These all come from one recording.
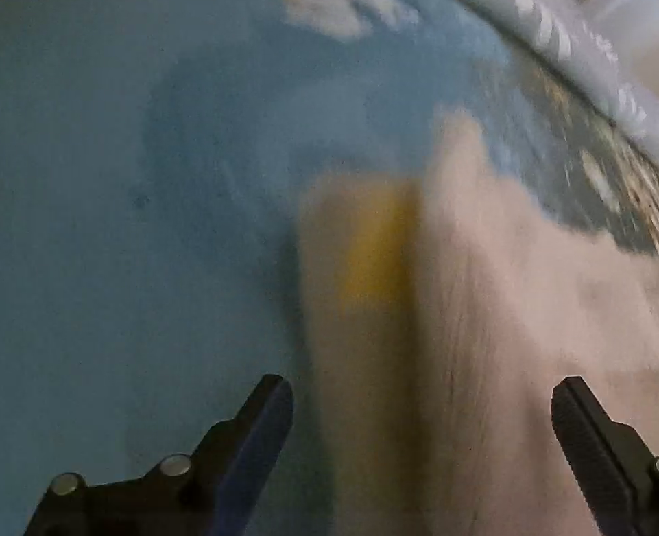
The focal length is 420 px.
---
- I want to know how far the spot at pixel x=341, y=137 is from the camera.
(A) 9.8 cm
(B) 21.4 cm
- (B) 21.4 cm
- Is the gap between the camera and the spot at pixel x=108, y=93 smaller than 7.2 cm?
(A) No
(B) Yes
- (A) No
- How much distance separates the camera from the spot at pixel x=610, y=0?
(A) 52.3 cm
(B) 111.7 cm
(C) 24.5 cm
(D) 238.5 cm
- (D) 238.5 cm
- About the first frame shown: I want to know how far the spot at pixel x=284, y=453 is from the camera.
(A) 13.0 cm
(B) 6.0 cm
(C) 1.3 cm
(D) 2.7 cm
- (A) 13.0 cm
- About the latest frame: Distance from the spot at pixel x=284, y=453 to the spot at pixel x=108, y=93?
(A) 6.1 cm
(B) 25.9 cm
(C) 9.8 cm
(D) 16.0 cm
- (D) 16.0 cm
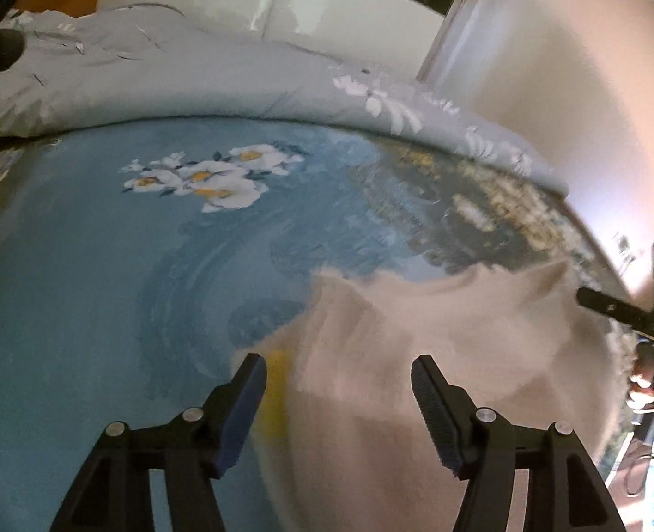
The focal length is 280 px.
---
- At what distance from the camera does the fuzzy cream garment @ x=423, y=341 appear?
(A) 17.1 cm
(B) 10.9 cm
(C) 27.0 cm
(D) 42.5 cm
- (A) 17.1 cm
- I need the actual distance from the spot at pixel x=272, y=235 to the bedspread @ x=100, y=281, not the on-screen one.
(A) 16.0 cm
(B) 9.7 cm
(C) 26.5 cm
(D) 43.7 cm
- (A) 16.0 cm
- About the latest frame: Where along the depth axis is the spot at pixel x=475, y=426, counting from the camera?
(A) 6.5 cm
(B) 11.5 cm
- (A) 6.5 cm
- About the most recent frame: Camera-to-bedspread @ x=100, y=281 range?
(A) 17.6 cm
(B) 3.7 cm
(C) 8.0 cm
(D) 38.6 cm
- (A) 17.6 cm
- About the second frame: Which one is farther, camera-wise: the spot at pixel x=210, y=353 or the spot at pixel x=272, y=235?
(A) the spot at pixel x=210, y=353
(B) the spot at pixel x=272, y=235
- (B) the spot at pixel x=272, y=235
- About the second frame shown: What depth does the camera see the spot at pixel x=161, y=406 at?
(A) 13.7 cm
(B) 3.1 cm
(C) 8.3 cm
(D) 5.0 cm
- (A) 13.7 cm
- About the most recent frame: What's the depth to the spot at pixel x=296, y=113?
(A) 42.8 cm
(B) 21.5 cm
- (A) 42.8 cm
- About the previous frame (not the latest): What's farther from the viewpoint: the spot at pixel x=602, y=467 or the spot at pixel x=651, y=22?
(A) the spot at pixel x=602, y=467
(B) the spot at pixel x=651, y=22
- (B) the spot at pixel x=651, y=22
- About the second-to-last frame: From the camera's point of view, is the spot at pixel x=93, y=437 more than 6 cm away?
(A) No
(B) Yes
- (B) Yes
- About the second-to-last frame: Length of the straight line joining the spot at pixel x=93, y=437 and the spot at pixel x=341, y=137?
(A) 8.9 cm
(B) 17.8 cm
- (B) 17.8 cm
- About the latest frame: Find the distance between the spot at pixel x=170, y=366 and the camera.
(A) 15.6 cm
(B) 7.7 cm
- (A) 15.6 cm
